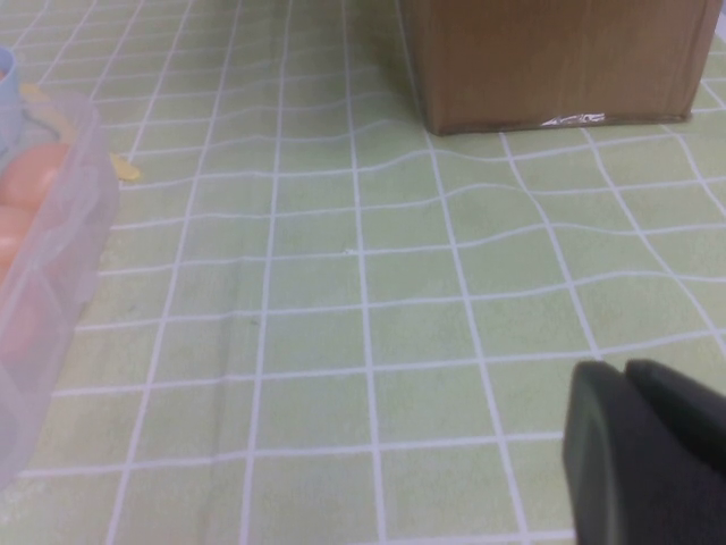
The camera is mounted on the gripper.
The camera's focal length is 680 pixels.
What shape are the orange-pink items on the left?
They look rounded, a bit like eggs.
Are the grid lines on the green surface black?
No, the grid lines on the green surface are white.
Which has more distance from the camera: the surface at (481, 412) or the cardboard box at pixel (556, 57)?
the cardboard box at pixel (556, 57)
Where along the depth axis is the spot at pixel (45, 295), counting from the camera? No need to be exact. Don't use digits.
thirty centimetres
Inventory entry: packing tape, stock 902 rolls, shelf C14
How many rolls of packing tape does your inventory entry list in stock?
902 rolls
Camera-to-surface at (598, 311) range? No need to be exact. Don't use digits.
thirty centimetres
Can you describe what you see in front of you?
I see a green surface with a white grid pattern, a brown cardboard box at the back, a translucent container of rounded orange-pink items on the left, and a dark gripper part at the lower right.
